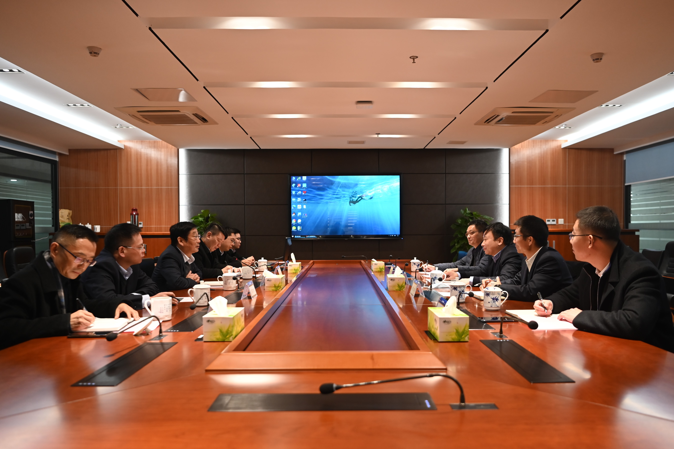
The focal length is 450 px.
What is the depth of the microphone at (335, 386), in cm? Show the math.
Edges: (321, 384), (464, 394)
True span across the line of sight ≈ 33.7 cm
Apparent span = sqrt((464 - 321)^2 + (394 - 384)^2) = 143 px
Depth = focal length * true span / apparent span = 450 * 33.7 / 143 = 106.0 cm
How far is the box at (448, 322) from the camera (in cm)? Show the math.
Edges: (427, 324), (469, 324)
True span across the line of sight ≈ 16.3 cm
Apparent span = 469 - 427 = 42 px
Depth = focal length * true span / apparent span = 450 * 16.3 / 42 = 174.6 cm
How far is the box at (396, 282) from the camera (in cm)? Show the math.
Edges: (386, 282), (406, 282)
True span across the line of sight ≈ 14.2 cm
Apparent span = 406 - 386 = 20 px
Depth = focal length * true span / apparent span = 450 * 14.2 / 20 = 319.5 cm
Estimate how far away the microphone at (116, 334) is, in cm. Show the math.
Edges: (105, 335), (162, 330)
True span across the line of sight ≈ 20.8 cm
Apparent span = sqrt((162 - 105)^2 + (335 - 330)^2) = 57 px
Depth = focal length * true span / apparent span = 450 * 20.8 / 57 = 164.2 cm
